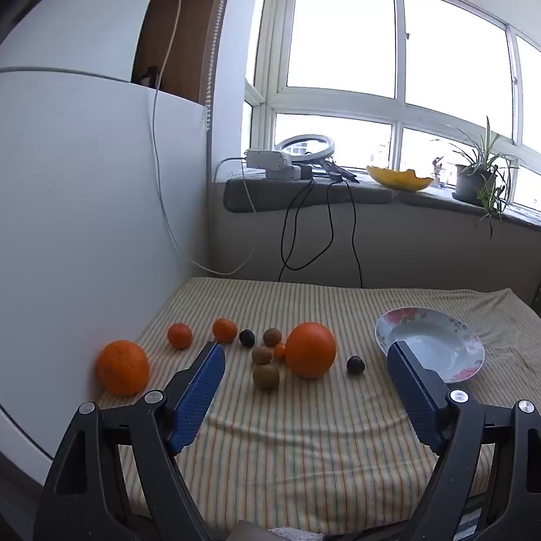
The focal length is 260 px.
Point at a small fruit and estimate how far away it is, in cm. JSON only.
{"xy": [180, 337], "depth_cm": 32.8}
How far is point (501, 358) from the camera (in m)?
0.323
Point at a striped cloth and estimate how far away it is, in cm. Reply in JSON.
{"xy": [328, 455], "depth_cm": 20.9}
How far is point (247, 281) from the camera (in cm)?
52.4
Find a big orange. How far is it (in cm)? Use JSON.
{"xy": [310, 342], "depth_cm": 29.5}
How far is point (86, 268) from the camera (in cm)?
22.2
